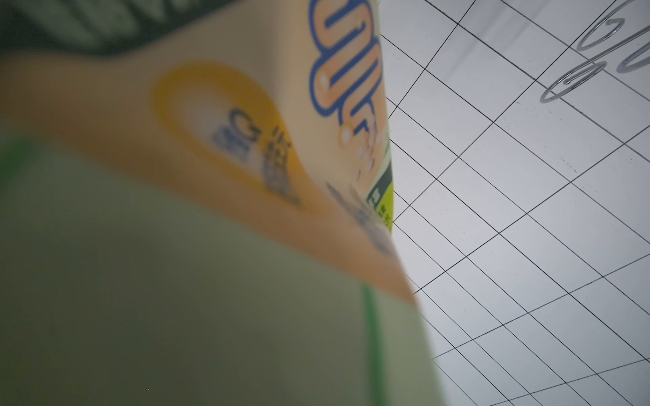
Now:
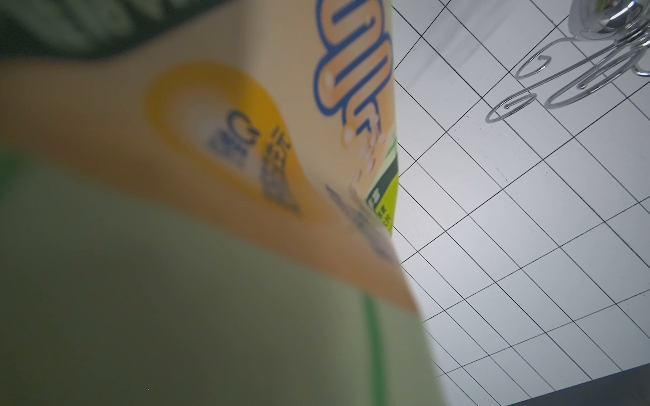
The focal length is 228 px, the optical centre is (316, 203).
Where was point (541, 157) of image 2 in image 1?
[622, 141]
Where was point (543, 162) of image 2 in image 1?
[625, 147]
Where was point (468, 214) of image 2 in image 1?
[525, 213]
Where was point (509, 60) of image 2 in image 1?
[568, 34]
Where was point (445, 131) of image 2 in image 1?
[491, 121]
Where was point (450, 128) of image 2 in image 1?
[497, 117]
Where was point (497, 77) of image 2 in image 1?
[554, 55]
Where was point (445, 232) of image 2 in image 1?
[498, 235]
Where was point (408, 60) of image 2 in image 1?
[444, 50]
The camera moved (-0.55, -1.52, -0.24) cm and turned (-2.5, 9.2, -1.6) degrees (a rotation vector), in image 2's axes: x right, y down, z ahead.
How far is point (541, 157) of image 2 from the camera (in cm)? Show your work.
Match in image 1: (622, 141)
Lens distortion: small
Without the rotation = (622, 141) rotated by (2.5, -9.2, 1.6) degrees = (541, 148)
Parallax in y = 148 − 157 = -9 px, too small to triangulate
Depth ≈ 42.7 cm
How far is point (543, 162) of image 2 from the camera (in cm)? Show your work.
Match in image 1: (625, 147)
Lens distortion: small
Without the rotation = (625, 147) rotated by (2.5, -9.2, 1.6) degrees = (543, 154)
Parallax in y = 154 − 162 = -8 px, too small to triangulate
Depth ≈ 42.8 cm
